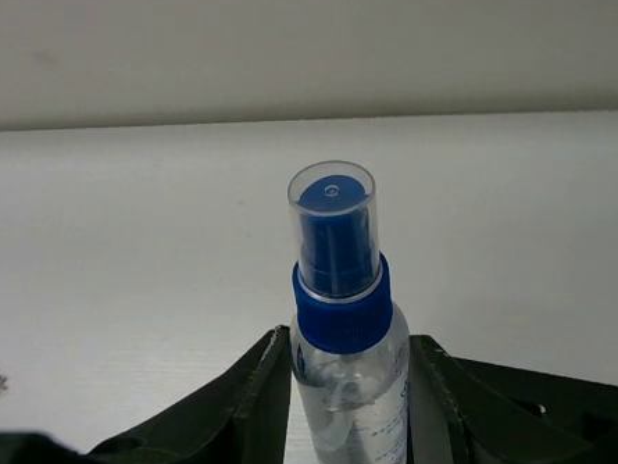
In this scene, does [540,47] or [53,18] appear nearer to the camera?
[540,47]

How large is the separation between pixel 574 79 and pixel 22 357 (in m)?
0.50

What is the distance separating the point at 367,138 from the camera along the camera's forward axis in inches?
19.31

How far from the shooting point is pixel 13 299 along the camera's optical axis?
48.2 centimetres

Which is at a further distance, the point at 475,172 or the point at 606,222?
the point at 475,172

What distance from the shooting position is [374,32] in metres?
0.43

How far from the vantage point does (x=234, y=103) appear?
517 millimetres

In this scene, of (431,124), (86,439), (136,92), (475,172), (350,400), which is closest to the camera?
(350,400)

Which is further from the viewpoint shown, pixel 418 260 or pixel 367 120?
pixel 367 120

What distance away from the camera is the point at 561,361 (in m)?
0.36

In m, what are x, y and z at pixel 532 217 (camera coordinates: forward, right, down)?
(0.419, 0.176, -0.011)

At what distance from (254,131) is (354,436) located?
15.98 inches

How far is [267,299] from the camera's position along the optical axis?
0.43m

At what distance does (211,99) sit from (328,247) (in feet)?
1.42

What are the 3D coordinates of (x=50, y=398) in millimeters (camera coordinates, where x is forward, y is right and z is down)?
(427, -199, 129)

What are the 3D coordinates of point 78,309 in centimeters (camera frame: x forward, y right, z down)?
(46.3, -19.1, 6.5)

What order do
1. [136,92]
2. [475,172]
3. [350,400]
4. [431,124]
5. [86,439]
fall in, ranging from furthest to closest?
1. [136,92]
2. [431,124]
3. [475,172]
4. [86,439]
5. [350,400]

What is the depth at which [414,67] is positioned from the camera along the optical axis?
45.0cm

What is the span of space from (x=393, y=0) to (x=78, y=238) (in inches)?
13.08

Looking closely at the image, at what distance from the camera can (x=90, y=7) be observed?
439mm

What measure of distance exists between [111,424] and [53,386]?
6.3 cm

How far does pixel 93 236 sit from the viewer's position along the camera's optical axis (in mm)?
498

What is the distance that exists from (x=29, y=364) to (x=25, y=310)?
5.1cm
